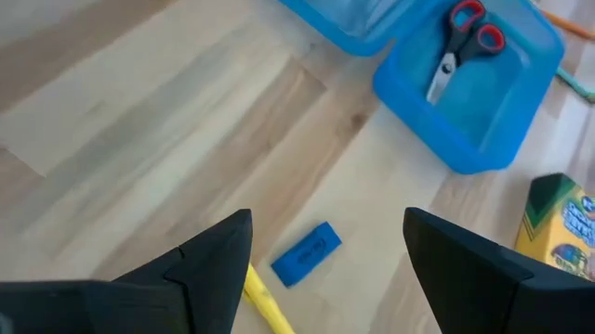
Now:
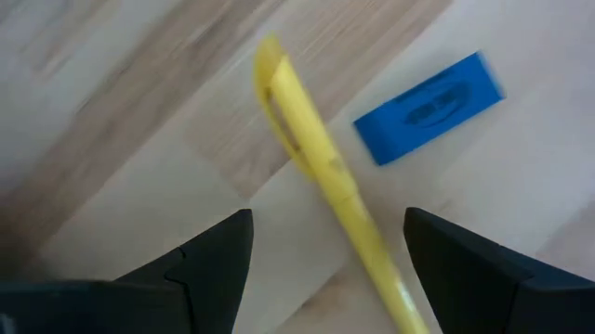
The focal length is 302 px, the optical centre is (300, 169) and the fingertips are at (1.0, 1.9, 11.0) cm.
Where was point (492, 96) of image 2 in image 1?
[336, 244]
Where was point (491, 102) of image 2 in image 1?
[336, 247]
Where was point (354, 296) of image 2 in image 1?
out of view
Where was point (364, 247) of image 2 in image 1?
out of view
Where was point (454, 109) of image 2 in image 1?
[319, 252]
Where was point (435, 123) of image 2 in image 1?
[312, 260]
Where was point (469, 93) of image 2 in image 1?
[325, 243]
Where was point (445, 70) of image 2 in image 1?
[312, 231]
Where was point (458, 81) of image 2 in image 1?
[319, 238]
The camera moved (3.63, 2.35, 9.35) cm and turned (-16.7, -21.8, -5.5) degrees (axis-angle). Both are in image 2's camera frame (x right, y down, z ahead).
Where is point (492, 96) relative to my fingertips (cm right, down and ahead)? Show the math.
Same point in image 1: (336, 244)
Lens distortion: small
Corrected for the turn = (336, 244) rotated by (16.7, 21.8, 5.5) degrees = (458, 166)
Disparity in y = 166 - 96 = 70 px
Pixels from centre = 166 - 169 = -3 px
Depth = (focal length × move down - pixels from centre × move ahead) / disparity = (302 × 2.35 - (-3) × 9.35) / 70 = (709.7 - (-28.05)) / 70 = 737.75 / 70 = 10.5 cm
Right of the camera = (x - centre x) × depth / focal length = (492 - 300) × 10.5 / 302 = 6.7 cm
Down from the camera = (y - centre y) × depth / focal length = (96 - 169) × 10.5 / 302 = -2.5 cm
Offset = (right, down, depth) - fingertips = (6.7, -2.5, 10.5) - (1.0, 1.9, 11.0) = (5.7, -4.4, -0.5) cm
If I closed now, would that point be between the fingertips? no
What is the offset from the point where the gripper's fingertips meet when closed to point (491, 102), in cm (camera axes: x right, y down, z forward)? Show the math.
Same point in image 1: (336, 247)
Lens distortion: small
Corrected for the turn = (336, 247) rotated by (16.7, 21.8, 5.5) degrees = (457, 170)
Disparity in y = 170 - 102 = 68 px
Pixels from centre = 170 - 169 = 1 px
Depth = (focal length × move down - pixels from centre × move ahead) / disparity = (302 × 2.35 - 1 × 9.35) / 68 = (709.7 - 9.35) / 68 = 700.35 / 68 = 10.3 cm
Right of the camera = (x - centre x) × depth / focal length = (491 - 300) × 10.3 / 302 = 6.5 cm
Down from the camera = (y - centre y) × depth / focal length = (102 - 169) × 10.3 / 302 = -2.3 cm
Offset = (right, down, depth) - fingertips = (6.5, -2.3, 10.3) - (1.0, 1.9, 11.0) = (5.5, -4.2, -0.7) cm
If I closed now, would that point be between the fingertips? no
